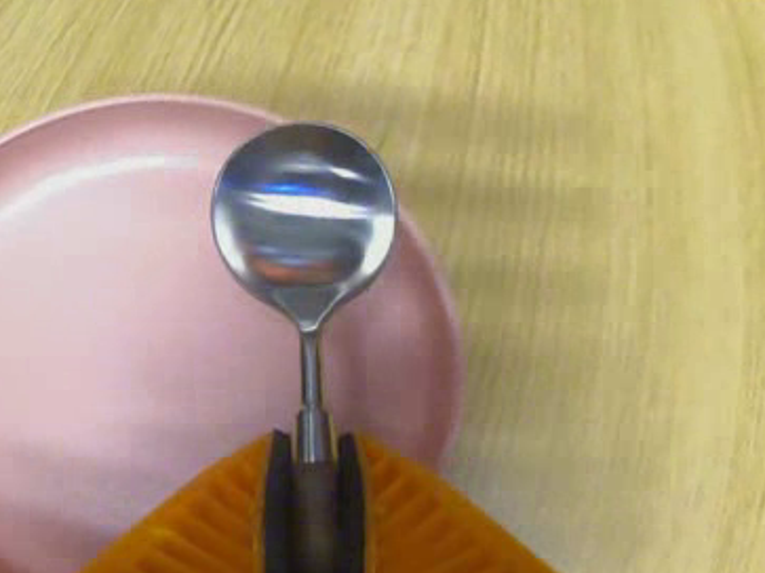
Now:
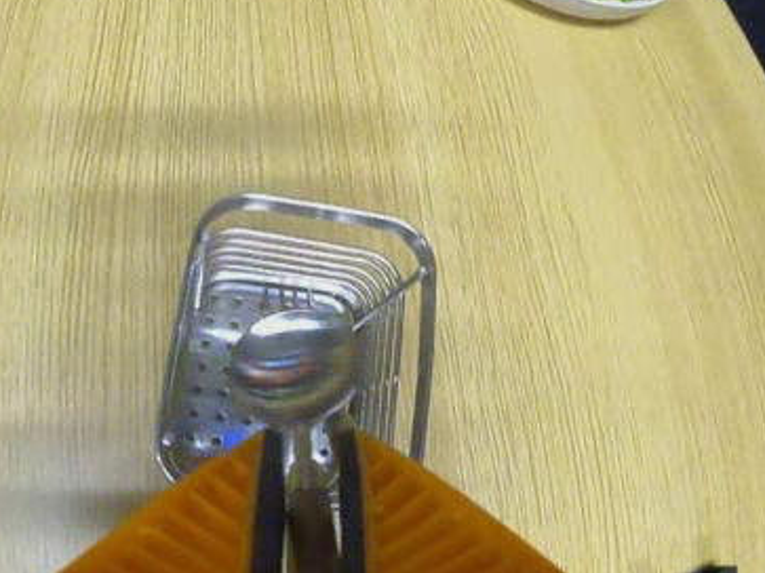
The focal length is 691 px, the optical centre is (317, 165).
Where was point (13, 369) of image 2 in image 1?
[692, 440]
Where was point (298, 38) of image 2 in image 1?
out of view
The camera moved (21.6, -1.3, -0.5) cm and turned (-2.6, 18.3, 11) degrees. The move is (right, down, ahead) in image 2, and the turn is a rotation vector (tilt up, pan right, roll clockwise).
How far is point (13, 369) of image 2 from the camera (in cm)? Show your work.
Same point in image 1: (692, 440)
Lens distortion: too large to triangulate
Depth by eye ≈ 26.3 cm
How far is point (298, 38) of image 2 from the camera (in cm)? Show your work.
Same point in image 1: out of view, so can't triangulate
Depth by eye ≈ 38.3 cm
